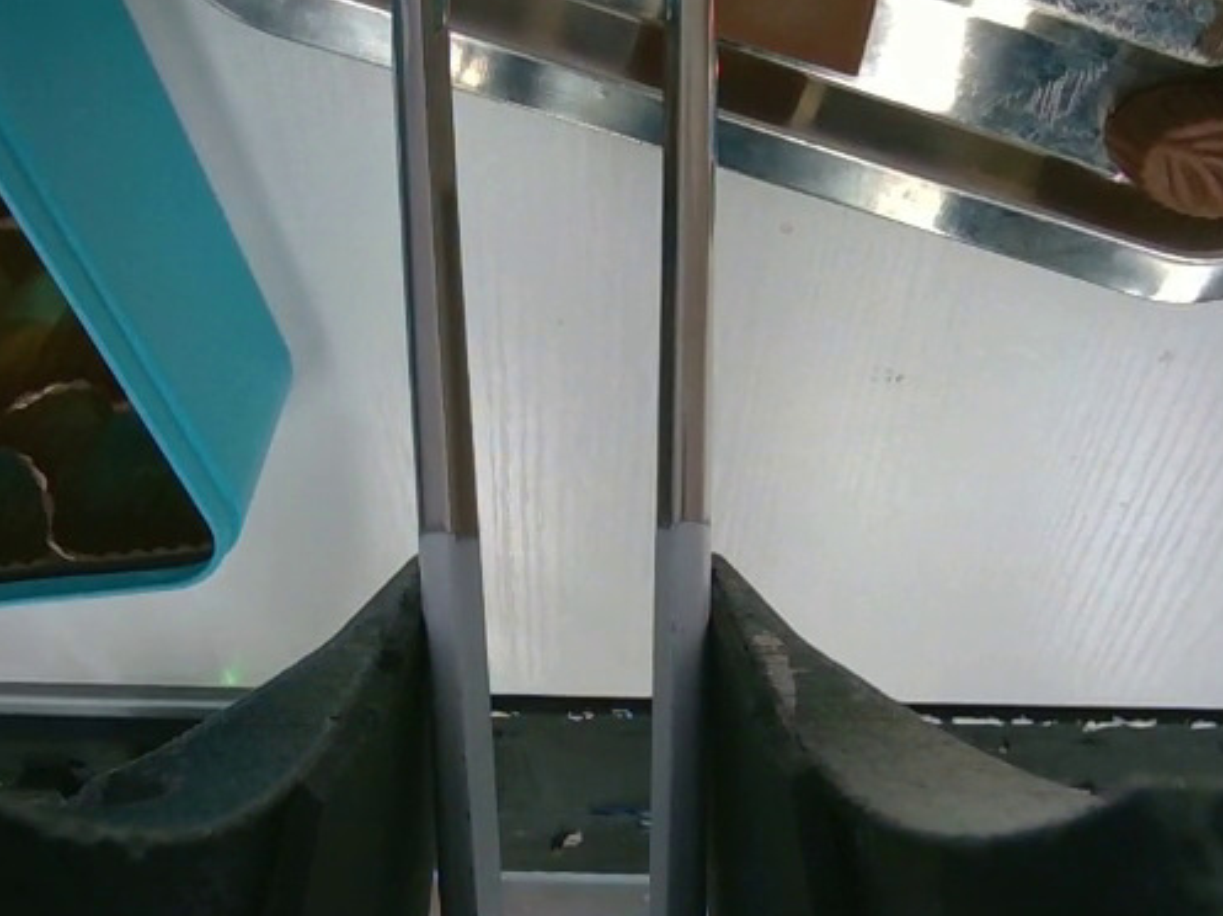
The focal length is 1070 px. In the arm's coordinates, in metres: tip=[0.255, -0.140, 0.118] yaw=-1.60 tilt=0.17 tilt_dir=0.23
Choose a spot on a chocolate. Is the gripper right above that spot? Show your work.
Chocolate: at (1199, 151)
Where the gripper would land: (593, 191)
Error right in the image ≈ 0.117 m
Error up in the image ≈ 0.019 m
Image right, in the arm's axes = (cos(yaw), sin(yaw)) = (cos(-1.60), sin(-1.60)) = (-0.029, -1.000)
Image up, in the arm's axes = (-sin(yaw), cos(yaw)) = (1.000, -0.029)
Move = error right · image right + error up · image up = 0.117 · (-0.029, -1.000) + 0.019 · (1.000, -0.029) = (0.016, -0.118) m
Goal = tip + move = (0.255, -0.140) + (0.016, -0.118) = (0.271, -0.258) m
Distance to move = √(0.016² + (-0.118)²) = 0.119 m
Lined up (within 0.02 m)? 0.119 ≥ 0.02, so no
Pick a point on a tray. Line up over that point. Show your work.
Tray: at (946, 139)
Where the gripper would land: (593, 191)
Error right in the image ≈ 0.072 m
Error up in the image ≈ 0.015 m
Image right, in the arm's axes = (cos(yaw), sin(yaw)) = (cos(-1.60), sin(-1.60)) = (-0.029, -1.000)
Image up, in the arm's axes = (-sin(yaw), cos(yaw)) = (1.000, -0.029)
Move = error right · image right + error up · image up = 0.072 · (-0.029, -1.000) + 0.015 · (1.000, -0.029) = (0.013, -0.072) m
Goal = tip + move = (0.255, -0.140) + (0.013, -0.072) = (0.268, -0.212) m
Distance to move = √(0.013² + (-0.072)²) = 0.073 m
Lined up already (within 0.02 m)? 0.073 ≥ 0.02, so no
